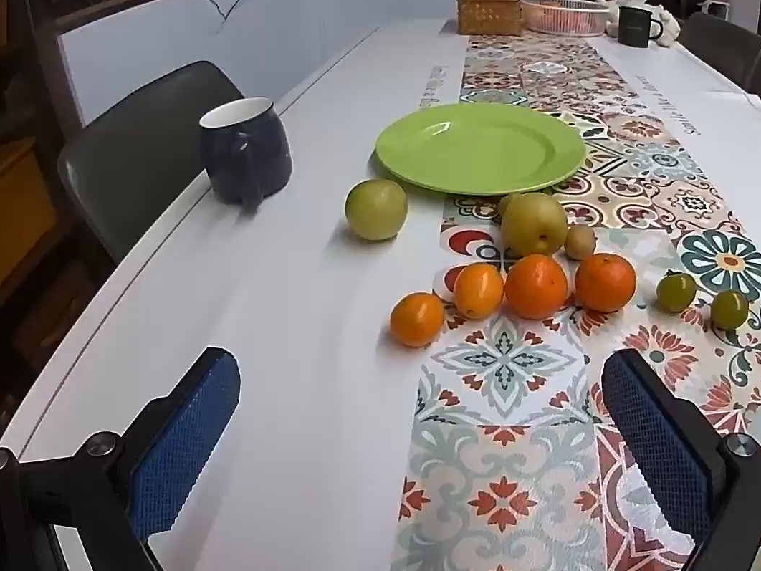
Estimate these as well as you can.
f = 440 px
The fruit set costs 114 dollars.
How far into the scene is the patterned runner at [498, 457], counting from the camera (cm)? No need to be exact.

20 cm

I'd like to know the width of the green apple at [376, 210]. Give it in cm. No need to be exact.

5 cm

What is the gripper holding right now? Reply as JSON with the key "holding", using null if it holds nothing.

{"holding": null}

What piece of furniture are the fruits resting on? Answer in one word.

Table

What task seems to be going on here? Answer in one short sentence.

The open gripper seems to be getting ready to pick up fruit, perhaps to put it on the plate.

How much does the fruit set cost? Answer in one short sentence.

The fruit set costs 114 dollars.

